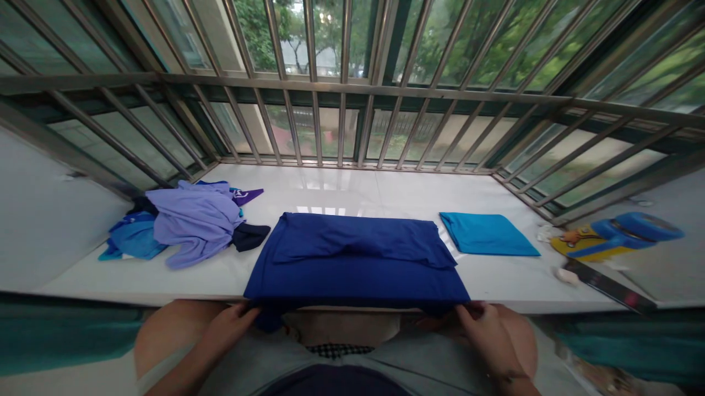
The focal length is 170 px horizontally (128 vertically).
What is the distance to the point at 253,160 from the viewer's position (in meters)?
0.856

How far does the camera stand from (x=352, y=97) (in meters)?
0.626

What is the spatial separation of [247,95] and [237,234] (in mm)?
630

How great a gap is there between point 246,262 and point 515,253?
2.566 ft

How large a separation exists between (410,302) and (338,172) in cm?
73.0

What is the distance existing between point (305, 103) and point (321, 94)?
8.5 cm

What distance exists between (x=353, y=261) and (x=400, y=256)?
0.434 feet

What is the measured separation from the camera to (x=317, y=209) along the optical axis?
4.160ft

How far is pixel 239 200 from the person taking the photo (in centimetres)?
63.5

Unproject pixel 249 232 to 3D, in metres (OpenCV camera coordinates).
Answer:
(-0.291, 0.158, 0.505)

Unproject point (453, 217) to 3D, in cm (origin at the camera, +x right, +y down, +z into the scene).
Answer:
(37.4, 11.6, 60.3)

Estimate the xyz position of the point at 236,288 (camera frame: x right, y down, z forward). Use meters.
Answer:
(-0.264, 0.303, 0.407)

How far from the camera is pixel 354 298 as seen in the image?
0.429 meters

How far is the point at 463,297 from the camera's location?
1.361ft

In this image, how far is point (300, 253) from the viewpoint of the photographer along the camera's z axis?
0.470m

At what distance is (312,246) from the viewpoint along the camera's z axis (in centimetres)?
48.3

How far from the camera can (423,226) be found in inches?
22.09
